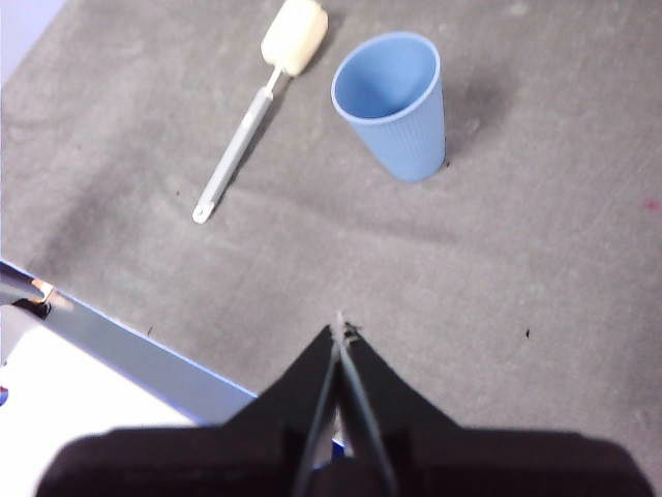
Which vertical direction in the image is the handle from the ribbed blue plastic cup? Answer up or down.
down
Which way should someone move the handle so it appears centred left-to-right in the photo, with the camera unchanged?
right
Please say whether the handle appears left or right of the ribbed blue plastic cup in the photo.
left
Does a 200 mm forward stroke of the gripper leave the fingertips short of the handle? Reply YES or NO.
YES
